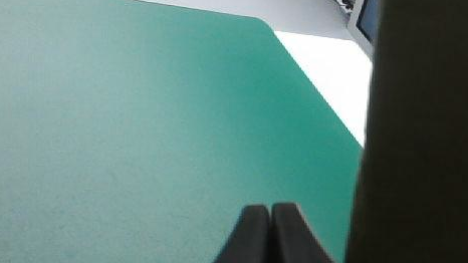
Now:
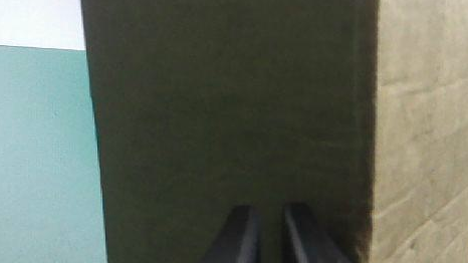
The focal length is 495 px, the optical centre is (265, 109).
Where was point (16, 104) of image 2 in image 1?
[168, 57]
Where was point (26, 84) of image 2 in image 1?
[176, 40]
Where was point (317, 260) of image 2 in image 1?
on the gripper
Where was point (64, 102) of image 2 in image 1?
[206, 59]
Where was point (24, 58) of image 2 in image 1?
[173, 16]
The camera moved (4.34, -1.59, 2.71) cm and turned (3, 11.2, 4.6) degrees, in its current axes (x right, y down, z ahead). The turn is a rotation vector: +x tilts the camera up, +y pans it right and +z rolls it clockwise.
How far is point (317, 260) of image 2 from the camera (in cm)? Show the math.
Match in image 1: it moves with the camera, so can't triangulate
Depth ≈ 8.8 cm
